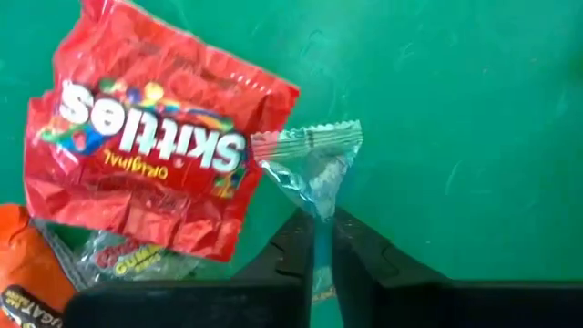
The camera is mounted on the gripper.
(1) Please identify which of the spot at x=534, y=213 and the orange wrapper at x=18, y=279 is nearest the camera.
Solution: The orange wrapper at x=18, y=279.
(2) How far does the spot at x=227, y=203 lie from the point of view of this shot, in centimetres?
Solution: About 11.2 cm.
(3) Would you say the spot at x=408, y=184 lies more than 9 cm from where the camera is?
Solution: Yes.
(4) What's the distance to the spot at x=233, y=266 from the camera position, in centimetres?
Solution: About 12.3 cm.
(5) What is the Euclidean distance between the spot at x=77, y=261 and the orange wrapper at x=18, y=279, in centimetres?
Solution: About 1.5 cm.
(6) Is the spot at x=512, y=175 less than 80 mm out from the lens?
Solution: No.
